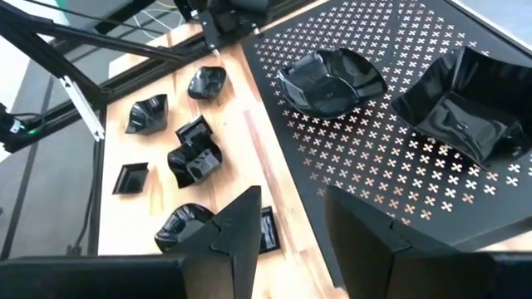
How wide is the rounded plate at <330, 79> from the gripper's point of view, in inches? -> 3.3 in
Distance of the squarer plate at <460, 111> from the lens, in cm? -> 22.4 cm
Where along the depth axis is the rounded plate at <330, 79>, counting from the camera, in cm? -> 25.2 cm
